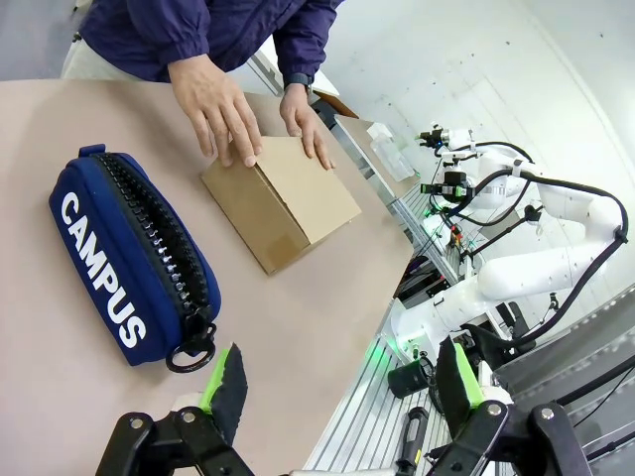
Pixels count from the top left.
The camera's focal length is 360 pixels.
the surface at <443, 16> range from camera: 2.77 metres.
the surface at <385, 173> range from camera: 2.04 metres.
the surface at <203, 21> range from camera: 0.43 metres.
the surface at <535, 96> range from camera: 2.71 metres.
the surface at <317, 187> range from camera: 0.58 metres.
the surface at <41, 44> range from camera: 1.28 metres.
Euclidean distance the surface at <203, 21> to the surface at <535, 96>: 3.32 metres.
